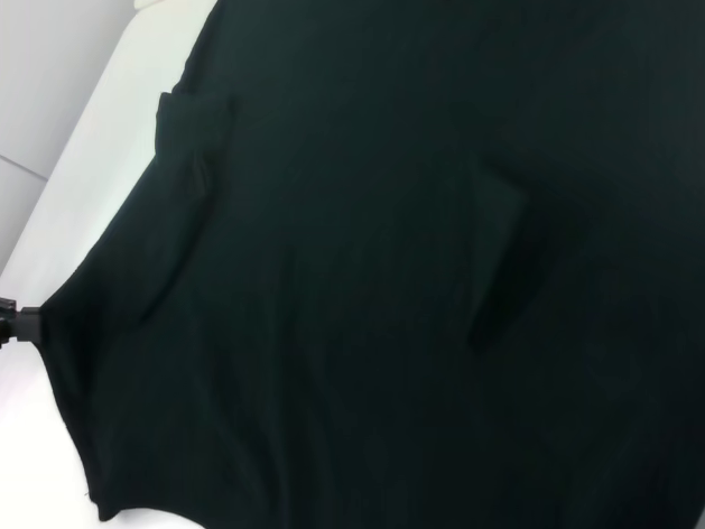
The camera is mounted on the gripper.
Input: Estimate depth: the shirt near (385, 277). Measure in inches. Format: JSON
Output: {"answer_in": 13.0}
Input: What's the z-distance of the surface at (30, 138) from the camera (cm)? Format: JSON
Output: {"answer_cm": 82.5}
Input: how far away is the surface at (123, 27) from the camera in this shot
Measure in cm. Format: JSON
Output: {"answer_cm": 86.9}
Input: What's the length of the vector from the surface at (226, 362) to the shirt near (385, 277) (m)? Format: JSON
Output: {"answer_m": 0.120}
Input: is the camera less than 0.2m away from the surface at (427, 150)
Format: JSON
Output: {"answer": false}
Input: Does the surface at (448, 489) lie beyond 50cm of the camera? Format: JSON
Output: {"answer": false}
